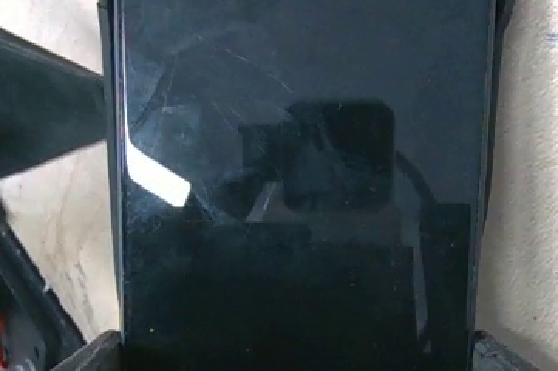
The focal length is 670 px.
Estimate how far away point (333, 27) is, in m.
0.122
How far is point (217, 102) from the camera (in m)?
0.125
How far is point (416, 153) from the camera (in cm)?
12.6
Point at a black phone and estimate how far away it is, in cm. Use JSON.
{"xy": [300, 6], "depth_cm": 12.2}
